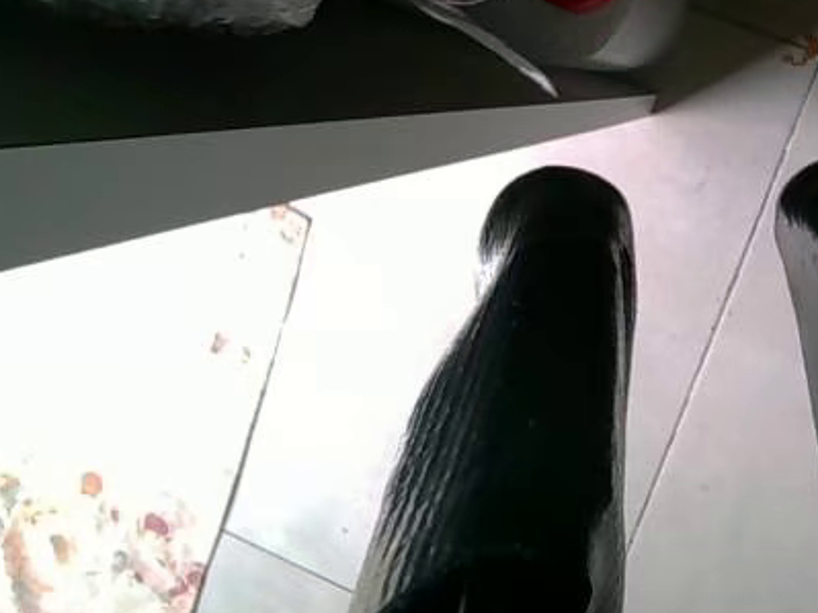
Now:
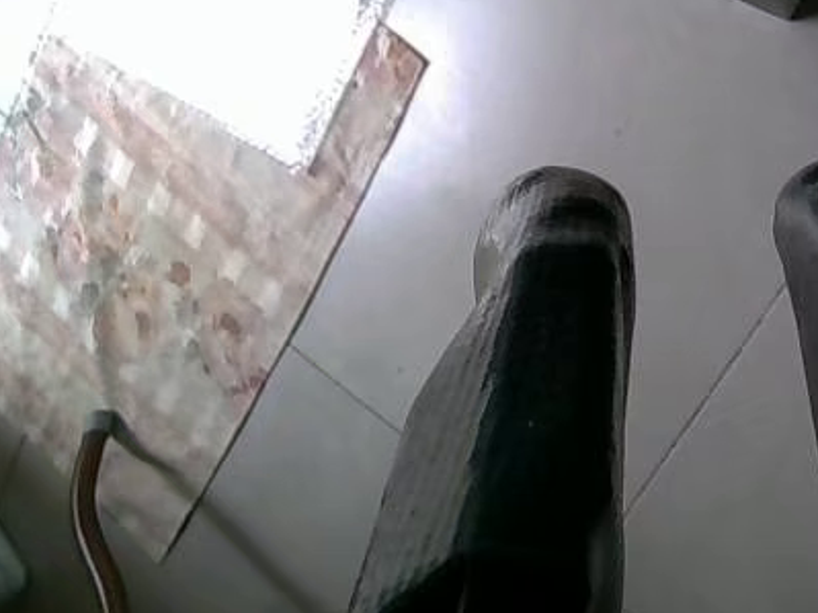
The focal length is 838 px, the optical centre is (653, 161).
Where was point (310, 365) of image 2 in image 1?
[250, 547]
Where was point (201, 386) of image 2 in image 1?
[136, 597]
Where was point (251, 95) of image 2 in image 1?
[135, 286]
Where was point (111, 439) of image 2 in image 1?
out of view
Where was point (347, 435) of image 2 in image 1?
[302, 609]
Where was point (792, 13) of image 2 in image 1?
[651, 109]
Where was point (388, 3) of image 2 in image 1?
hidden
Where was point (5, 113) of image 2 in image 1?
out of view
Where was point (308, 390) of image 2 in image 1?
[253, 572]
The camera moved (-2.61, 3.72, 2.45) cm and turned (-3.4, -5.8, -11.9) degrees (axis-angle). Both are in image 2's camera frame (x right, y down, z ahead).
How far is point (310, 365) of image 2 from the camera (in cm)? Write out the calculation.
Same point in image 1: (250, 547)
Lens distortion: small
With the camera's turn undone = (250, 547) rotated by (3.4, 5.8, 11.9) degrees = (297, 397)
Disparity in y = 397 - 365 = 32 px
Pixels from centre = 397 - 161 = 236 px
Depth = (focal length * move down - pixels from centre * move ahead) / disparity = (838 * 3.72 - 236 * 2.45) / 32 = (3117.36 - 578.2) / 32 = 2539.16 / 32 = 79.3 cm
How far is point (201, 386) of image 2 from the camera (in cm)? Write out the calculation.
Same point in image 1: (136, 597)
Lens distortion: small
With the camera's turn undone = (136, 597) rotated by (3.4, 5.8, 11.9) degrees = (191, 416)
Disparity in y = 416 - 386 = 30 px
Pixels from centre = 416 - 161 = 255 px
Depth = (focal length * move down - pixels from centre * move ahead) / disparity = (838 * 3.72 - 255 * 2.45) / 30 = (3117.36 - 624.75) / 30 = 2492.61 / 30 = 83.1 cm
